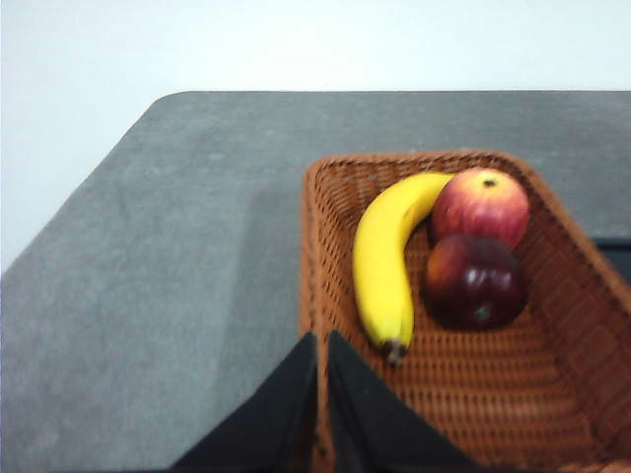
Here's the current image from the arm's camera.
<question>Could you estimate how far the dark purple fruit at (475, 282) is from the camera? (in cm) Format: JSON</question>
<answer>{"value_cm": 28.0}</answer>
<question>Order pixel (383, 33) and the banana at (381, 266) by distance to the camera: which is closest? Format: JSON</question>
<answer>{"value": "banana at (381, 266)"}</answer>
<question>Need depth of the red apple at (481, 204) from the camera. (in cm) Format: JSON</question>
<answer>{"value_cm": 32.3}</answer>
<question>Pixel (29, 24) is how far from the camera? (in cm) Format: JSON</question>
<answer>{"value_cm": 64.0}</answer>
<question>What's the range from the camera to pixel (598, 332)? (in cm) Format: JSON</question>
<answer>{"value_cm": 26.7}</answer>
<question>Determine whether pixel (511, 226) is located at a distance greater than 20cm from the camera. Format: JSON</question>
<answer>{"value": true}</answer>
